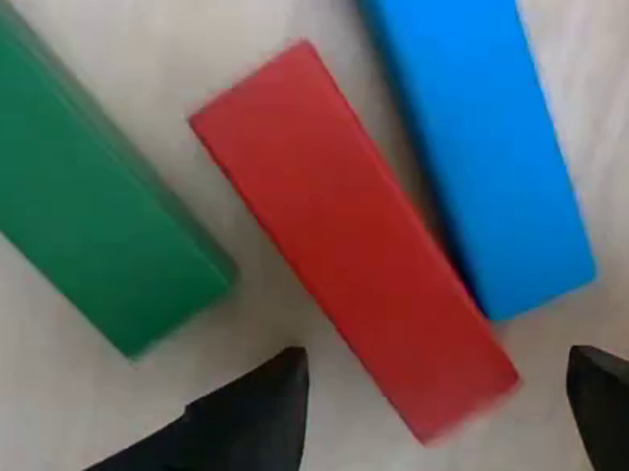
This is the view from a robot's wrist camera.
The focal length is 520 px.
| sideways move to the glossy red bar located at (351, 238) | Left by 1.7 centimeters. |
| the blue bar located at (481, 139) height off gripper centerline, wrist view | Up by 4.6 centimeters. |
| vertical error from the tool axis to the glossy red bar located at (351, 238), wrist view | Up by 2.9 centimeters. |
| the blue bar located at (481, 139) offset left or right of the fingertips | Right by 0.7 centimeters. |
